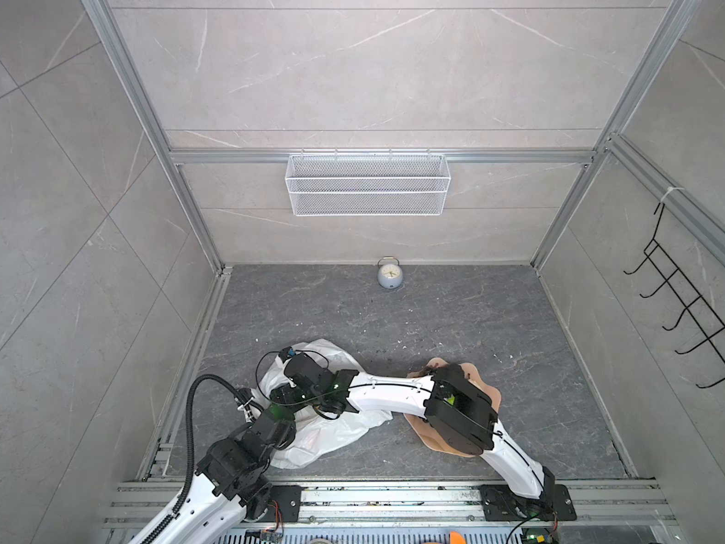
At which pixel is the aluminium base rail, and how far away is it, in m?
(305, 517), 0.741 m
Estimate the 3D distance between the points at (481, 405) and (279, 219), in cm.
85.7
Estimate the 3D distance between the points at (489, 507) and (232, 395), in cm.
61.5
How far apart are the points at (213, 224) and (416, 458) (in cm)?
95.2
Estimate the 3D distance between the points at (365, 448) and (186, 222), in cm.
87.5
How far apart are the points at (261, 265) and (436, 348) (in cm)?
69.1
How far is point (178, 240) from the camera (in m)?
1.047
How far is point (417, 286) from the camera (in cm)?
116.9
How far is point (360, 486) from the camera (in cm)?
78.2
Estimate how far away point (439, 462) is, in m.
0.810
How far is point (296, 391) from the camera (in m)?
0.774
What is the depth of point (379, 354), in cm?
99.2
